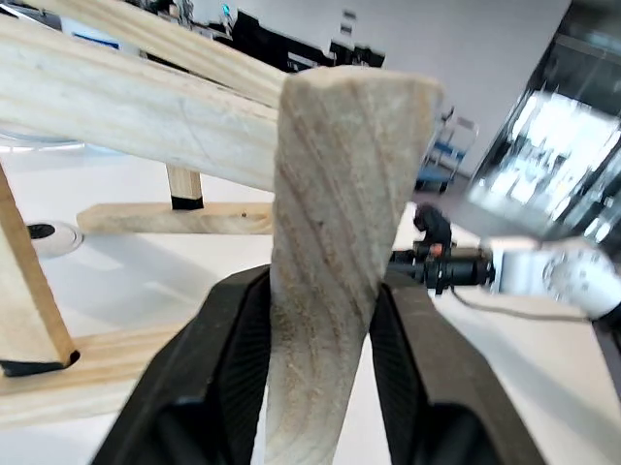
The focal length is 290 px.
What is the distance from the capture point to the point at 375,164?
0.066 meters

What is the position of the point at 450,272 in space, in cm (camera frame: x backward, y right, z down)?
(-33.0, 15.0, 2.2)

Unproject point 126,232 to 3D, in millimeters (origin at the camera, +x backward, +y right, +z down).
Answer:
(-302, -195, -21)

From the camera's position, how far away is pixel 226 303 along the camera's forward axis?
66 millimetres

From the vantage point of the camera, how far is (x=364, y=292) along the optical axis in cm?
7.5

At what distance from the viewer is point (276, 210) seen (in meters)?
0.068

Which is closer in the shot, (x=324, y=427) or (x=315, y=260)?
(x=315, y=260)

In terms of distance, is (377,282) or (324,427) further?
(324,427)

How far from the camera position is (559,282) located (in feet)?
1.016

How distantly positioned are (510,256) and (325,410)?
316 mm

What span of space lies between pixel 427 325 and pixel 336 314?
25 mm

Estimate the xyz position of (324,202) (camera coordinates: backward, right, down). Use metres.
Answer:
(-0.067, 0.002, -0.011)

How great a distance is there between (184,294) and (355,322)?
0.224 meters

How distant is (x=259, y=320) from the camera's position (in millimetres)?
72

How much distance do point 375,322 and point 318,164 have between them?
0.042 metres

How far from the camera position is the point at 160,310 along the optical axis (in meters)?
0.243

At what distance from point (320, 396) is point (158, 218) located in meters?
0.283

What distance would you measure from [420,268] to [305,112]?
0.301 metres

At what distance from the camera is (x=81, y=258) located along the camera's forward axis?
0.869 feet

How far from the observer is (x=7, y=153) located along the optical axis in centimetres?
36.3

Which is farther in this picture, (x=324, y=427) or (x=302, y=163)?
(x=324, y=427)
